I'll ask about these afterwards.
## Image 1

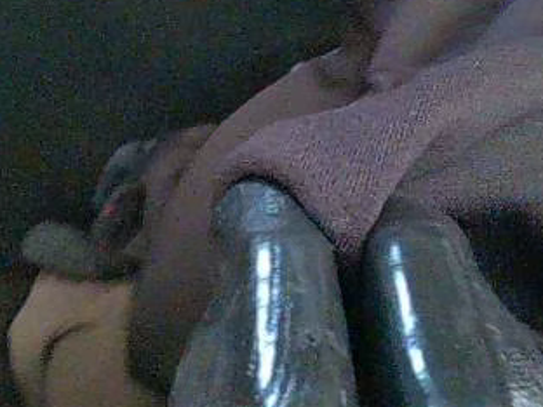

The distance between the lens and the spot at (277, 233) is seven centimetres.
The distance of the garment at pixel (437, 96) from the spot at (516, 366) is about five centimetres.
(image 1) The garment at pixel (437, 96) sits ten centimetres from the camera.
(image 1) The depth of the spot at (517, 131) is ten centimetres.
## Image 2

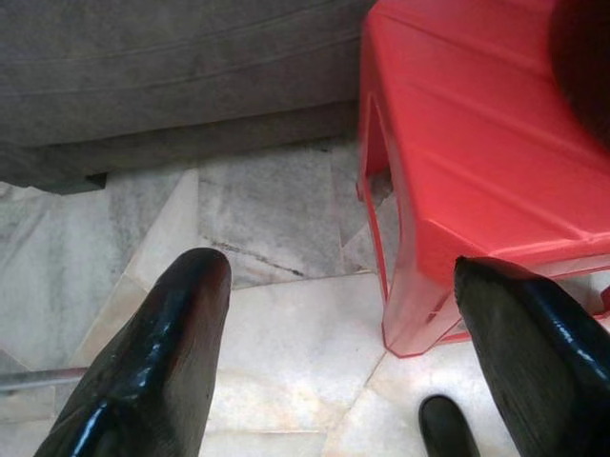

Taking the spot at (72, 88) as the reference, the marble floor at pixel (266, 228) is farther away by twenty-seven centimetres.
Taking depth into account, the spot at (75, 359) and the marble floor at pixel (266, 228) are forty-seven centimetres apart.
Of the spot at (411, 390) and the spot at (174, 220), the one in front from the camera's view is the spot at (411, 390).
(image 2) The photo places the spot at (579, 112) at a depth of twenty-three centimetres.
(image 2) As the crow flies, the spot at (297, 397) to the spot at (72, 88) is fifty-seven centimetres.
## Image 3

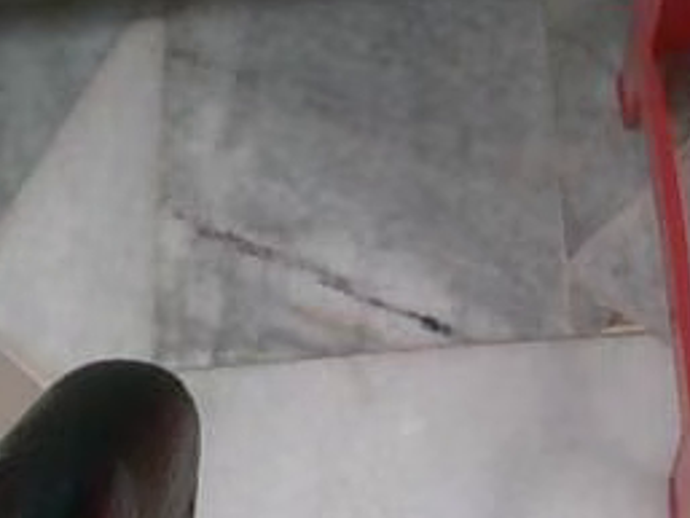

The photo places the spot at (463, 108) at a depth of seventy-six centimetres.
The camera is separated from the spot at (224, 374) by seventy-five centimetres.
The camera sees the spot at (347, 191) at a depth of seventy-six centimetres.
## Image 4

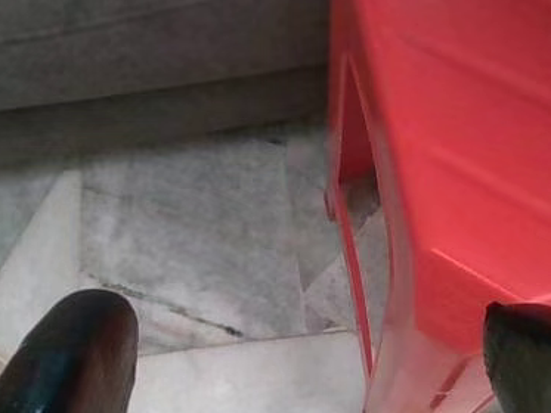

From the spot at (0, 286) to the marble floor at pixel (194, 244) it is twenty-eight centimetres.
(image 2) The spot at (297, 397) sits sixty-five centimetres from the camera.
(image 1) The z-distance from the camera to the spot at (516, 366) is six centimetres.
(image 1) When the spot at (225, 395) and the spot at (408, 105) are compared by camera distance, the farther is the spot at (408, 105).
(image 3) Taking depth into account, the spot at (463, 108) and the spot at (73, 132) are thirty centimetres apart.
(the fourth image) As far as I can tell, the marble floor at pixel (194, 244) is seventy-seven centimetres from the camera.
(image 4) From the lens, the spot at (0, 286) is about eighty centimetres away.
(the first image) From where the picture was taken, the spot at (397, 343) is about seven centimetres away.
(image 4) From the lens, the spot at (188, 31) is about fifty centimetres away.
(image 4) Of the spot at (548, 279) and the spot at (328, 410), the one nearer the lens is the spot at (548, 279).
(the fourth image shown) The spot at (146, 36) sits fifty centimetres from the camera.
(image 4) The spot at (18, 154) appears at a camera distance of seventy-five centimetres.
